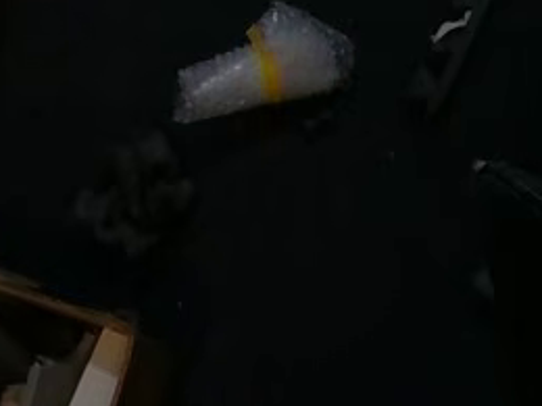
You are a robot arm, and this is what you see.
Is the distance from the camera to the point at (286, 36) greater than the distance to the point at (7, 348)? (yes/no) Yes.
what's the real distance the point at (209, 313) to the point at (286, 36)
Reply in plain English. Estimated: 23.7 cm.
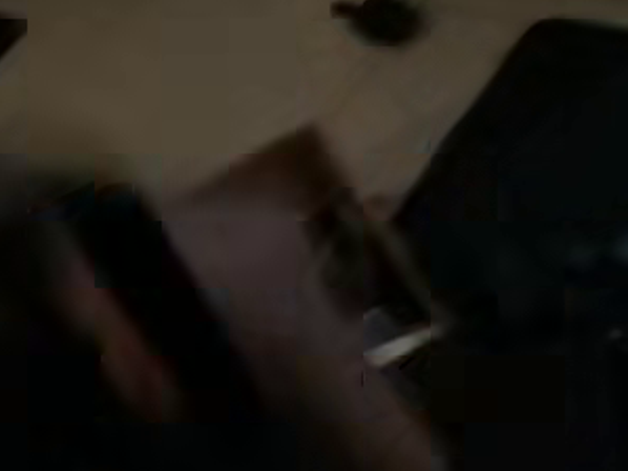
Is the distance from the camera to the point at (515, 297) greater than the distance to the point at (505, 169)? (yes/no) No.
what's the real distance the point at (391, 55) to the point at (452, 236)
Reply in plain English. Estimated: 32.4 cm.
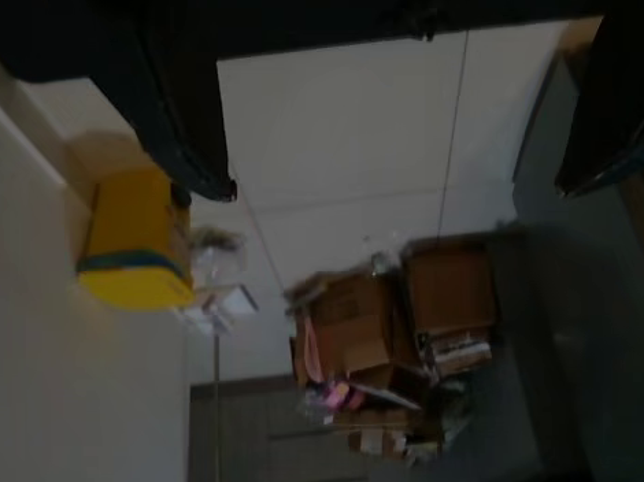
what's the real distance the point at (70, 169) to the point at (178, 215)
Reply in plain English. Estimated: 25.1 cm.
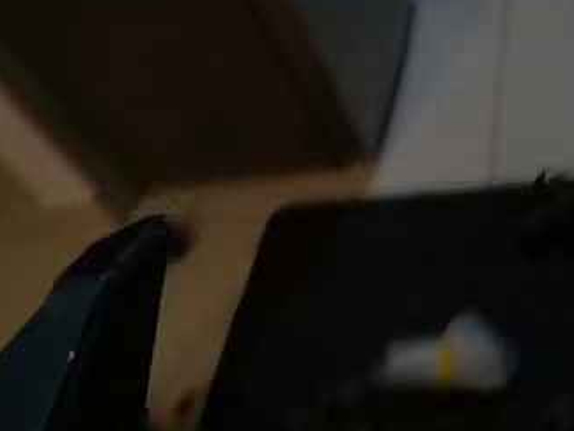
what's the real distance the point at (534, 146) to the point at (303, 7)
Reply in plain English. Estimated: 38.7 cm.
